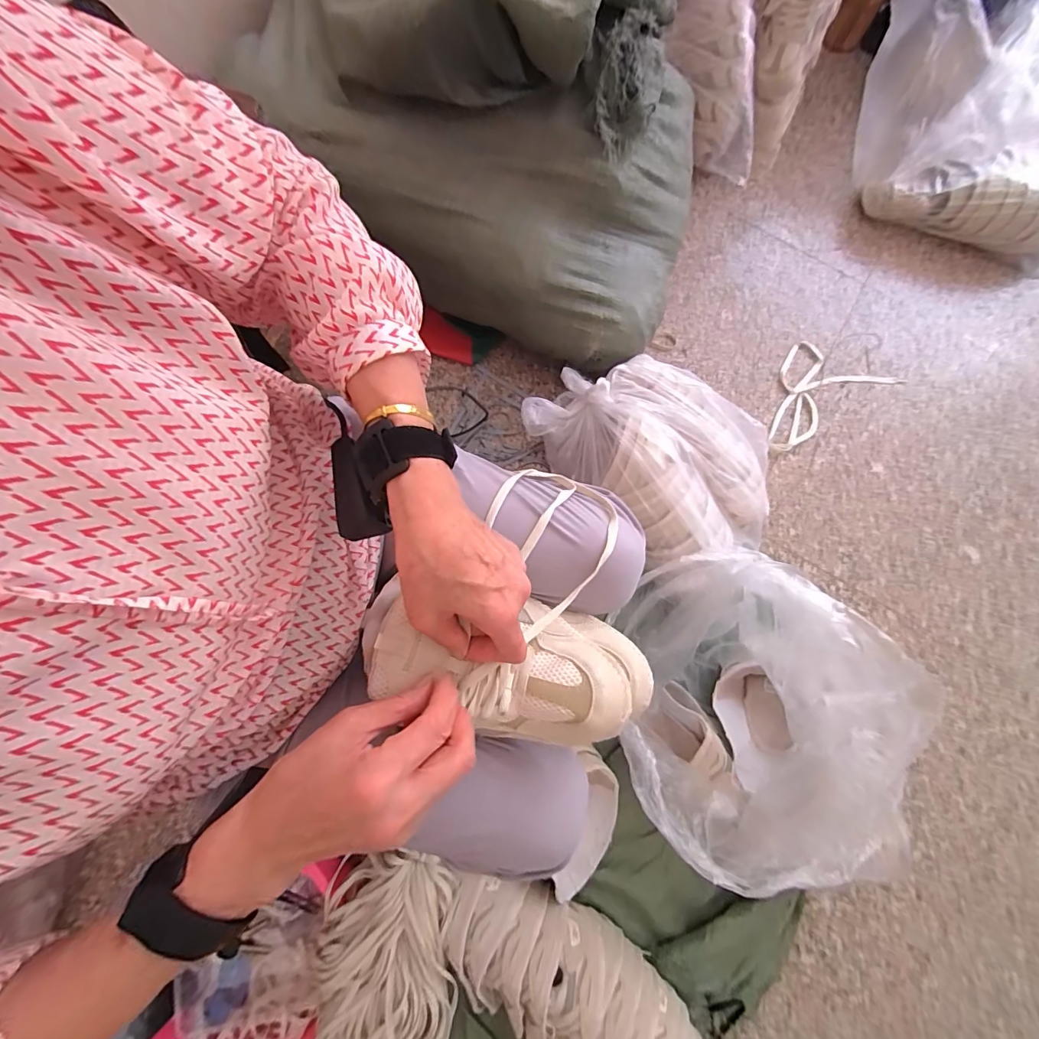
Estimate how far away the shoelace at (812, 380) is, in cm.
90.9
